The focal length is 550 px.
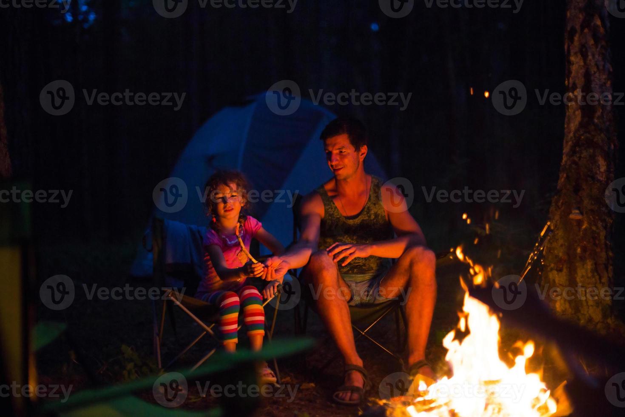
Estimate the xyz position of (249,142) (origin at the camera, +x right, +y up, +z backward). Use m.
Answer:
(-0.70, 0.73, -6.02)

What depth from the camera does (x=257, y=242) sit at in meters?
3.22

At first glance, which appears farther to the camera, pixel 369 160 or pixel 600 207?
pixel 369 160

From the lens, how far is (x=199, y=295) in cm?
285

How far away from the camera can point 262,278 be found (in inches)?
100

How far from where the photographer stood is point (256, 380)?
40.4 inches

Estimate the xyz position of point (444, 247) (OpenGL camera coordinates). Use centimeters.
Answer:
(208, -62, -857)

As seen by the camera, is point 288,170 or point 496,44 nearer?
point 288,170

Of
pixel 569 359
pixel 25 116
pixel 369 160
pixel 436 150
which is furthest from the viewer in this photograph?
pixel 436 150

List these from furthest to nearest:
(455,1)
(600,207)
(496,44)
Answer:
(496,44)
(455,1)
(600,207)

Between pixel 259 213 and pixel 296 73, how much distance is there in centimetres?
802

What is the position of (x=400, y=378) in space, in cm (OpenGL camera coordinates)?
(45, -86, -277)

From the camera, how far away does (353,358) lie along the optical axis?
2.52 meters

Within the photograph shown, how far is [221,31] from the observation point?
19.6 m

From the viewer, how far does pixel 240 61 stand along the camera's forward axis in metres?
20.2

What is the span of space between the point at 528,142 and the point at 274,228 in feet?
18.8

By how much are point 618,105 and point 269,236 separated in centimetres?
479

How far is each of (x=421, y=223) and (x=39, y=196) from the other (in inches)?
399

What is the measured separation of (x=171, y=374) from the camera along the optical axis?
2320mm

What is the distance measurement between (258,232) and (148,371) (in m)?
0.92

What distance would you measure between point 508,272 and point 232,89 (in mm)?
16837

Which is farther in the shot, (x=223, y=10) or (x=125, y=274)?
(x=223, y=10)

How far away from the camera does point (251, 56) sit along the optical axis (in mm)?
20125
